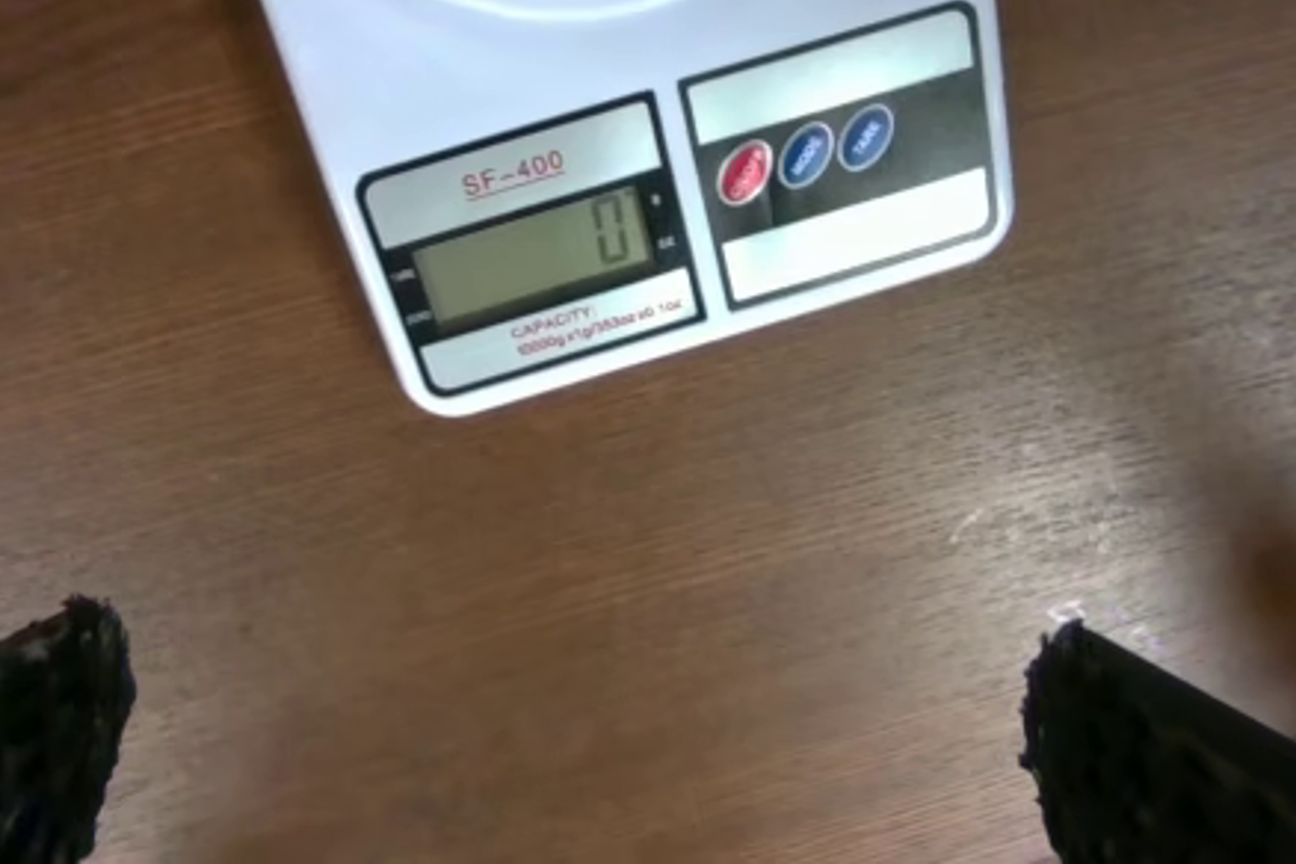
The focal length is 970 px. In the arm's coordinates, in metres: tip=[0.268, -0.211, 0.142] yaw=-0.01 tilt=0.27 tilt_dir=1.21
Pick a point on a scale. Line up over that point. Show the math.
Scale: pixel (892, 244)
Where the gripper would land: (539, 358)
Offset right in the picture ~ 0.085 m
Offset up in the picture ~ 0.027 m
Picture right, in the arm's axes = (cos(yaw), sin(yaw)) = (cos(-0.01), sin(-0.01)) = (1.000, -0.010)
Picture up, in the arm's axes = (-sin(yaw), cos(yaw)) = (0.010, 1.000)
Move = offset right * picture right + offset up * picture up = 0.085 * (1.000, -0.010) + 0.027 * (0.010, 1.000) = (0.085, 0.026) m
Target = tip + move = (0.268, -0.211) + (0.085, 0.026) = (0.353, -0.185) m
Length of the move = sqrt(0.085**2 + 0.026**2) = 0.089 m
Already lined up (within 0.02 m)? 0.089 >= 0.02, so no
